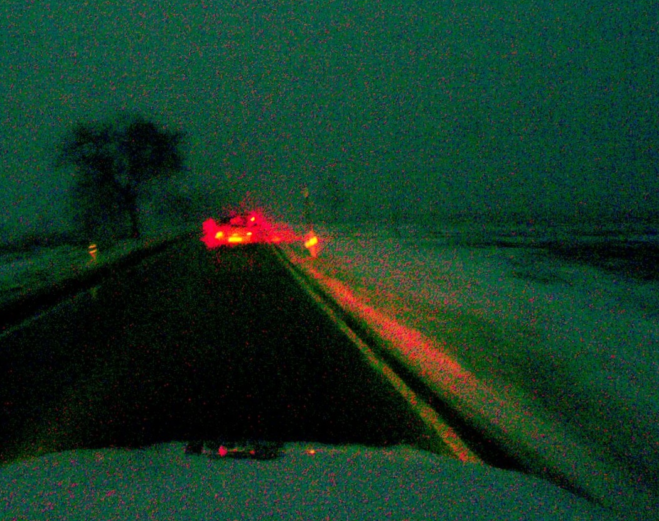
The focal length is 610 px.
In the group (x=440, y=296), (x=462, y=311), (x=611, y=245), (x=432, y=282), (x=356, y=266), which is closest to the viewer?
(x=462, y=311)

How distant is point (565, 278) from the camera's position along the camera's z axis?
1430 centimetres

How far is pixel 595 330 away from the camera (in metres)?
8.48

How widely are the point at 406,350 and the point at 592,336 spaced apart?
244cm

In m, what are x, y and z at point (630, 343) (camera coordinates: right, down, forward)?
(3.35, 0.89, 7.84)

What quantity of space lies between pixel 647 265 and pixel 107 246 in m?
14.4

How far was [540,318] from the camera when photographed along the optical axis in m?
9.55

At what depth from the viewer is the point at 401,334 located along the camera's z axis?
316 inches

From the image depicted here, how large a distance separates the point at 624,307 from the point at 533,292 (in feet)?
5.88

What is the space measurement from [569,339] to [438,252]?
45.2 feet

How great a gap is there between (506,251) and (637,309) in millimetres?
10960

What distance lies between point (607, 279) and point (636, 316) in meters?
4.31

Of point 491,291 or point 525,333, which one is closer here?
point 525,333

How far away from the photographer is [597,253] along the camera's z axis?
19.4 m

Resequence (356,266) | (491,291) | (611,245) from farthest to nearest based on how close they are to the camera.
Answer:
1. (611,245)
2. (356,266)
3. (491,291)

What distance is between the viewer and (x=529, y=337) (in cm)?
795

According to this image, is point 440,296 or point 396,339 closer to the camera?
point 396,339

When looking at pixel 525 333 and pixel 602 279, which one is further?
pixel 602 279

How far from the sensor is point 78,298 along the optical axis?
36.2ft

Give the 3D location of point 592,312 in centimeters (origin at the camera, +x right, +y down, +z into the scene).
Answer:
(380, 70, 1004)

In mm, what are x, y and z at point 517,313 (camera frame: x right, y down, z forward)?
(2716, 734, 9936)

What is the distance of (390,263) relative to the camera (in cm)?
1828

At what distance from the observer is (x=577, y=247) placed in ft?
70.1
